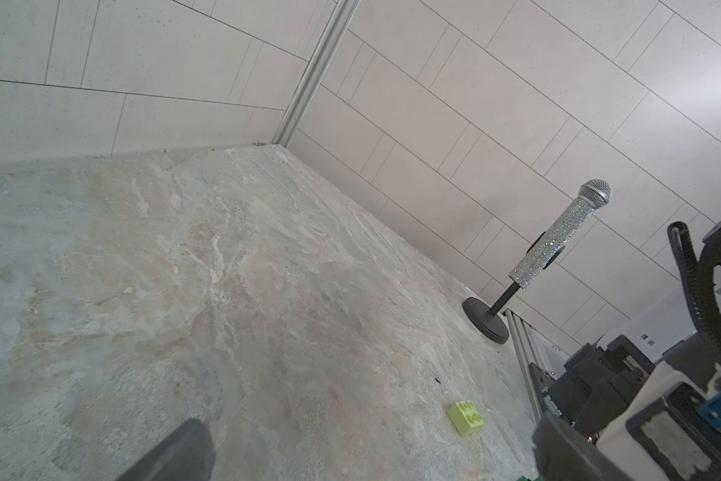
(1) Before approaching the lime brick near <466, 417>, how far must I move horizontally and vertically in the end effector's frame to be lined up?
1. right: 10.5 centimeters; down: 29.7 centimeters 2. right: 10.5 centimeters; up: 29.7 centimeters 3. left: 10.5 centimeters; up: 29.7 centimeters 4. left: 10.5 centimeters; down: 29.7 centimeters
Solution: 1
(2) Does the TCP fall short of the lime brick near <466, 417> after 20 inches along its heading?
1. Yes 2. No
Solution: 2
